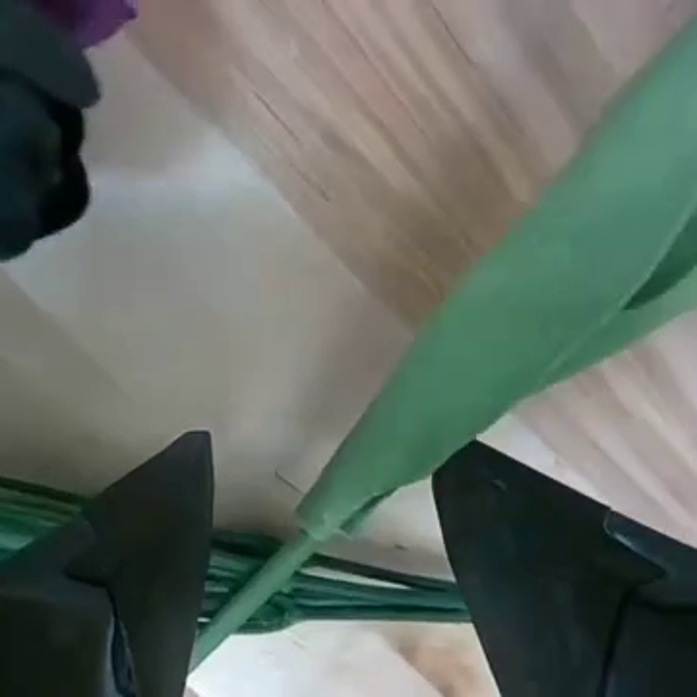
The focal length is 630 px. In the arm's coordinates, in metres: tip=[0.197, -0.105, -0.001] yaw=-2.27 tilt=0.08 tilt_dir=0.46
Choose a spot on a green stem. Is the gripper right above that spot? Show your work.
Green stem: pixel (308, 521)
Going straight down, the gripper lands at: (322, 431)
Gap right in the picture ~ -0.003 m
Gap up in the picture ~ -0.014 m
Picture right, in the arm's axes = (cos(yaw), sin(yaw)) = (cos(-2.27), sin(-2.27)) = (-0.644, -0.765)
Picture up, in the arm's axes = (-sin(yaw), cos(yaw)) = (0.765, -0.644)
Move = gap right * picture right + gap up * picture up = -0.003 * (-0.644, -0.765) + (-0.014) * (0.765, -0.644) = (-0.009, 0.011) m
Goal = tip + move = (0.197, -0.105) + (-0.009, 0.011) = (0.188, -0.094) m
Length of the move = sqrt((-0.009)**2 + 0.011**2) = 0.014 m
Lined up (within 0.02 m)? 0.014 < 0.02, so yes
